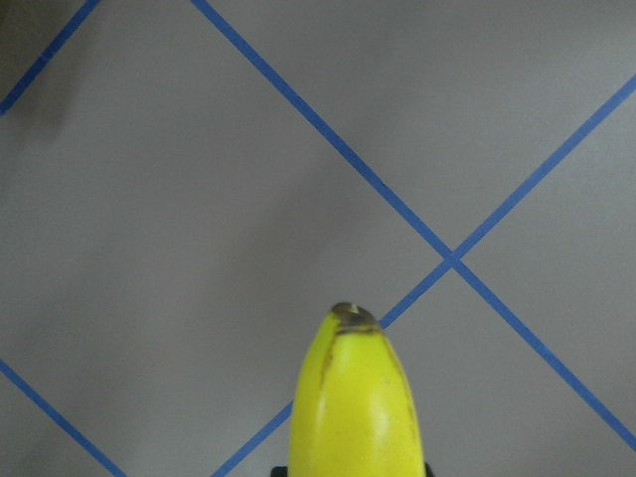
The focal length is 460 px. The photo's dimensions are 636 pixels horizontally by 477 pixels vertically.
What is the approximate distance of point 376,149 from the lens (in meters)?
0.423

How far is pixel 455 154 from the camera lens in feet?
1.375

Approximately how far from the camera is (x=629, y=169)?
412 mm

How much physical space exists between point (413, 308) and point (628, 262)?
0.656 ft

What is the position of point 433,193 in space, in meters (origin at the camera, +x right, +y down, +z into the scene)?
(0.106, -0.043, 0.425)

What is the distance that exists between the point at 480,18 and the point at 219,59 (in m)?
0.235

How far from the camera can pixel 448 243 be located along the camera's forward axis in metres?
0.430

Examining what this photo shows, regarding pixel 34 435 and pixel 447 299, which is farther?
pixel 34 435

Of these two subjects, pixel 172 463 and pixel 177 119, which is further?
pixel 172 463

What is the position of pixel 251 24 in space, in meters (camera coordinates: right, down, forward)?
(-0.059, -0.195, 0.415)

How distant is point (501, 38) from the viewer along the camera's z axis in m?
0.404

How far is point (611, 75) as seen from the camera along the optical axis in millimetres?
403

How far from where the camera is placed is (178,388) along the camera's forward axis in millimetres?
462

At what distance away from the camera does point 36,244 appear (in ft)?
1.481

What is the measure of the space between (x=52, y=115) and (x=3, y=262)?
0.154 metres

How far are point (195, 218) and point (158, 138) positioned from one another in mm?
81

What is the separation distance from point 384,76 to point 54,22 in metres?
0.308

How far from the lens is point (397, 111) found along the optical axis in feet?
1.369

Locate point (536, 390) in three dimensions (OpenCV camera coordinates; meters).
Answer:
(0.209, 0.144, 0.442)

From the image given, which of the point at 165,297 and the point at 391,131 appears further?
the point at 165,297

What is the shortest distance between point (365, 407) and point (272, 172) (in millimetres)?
323
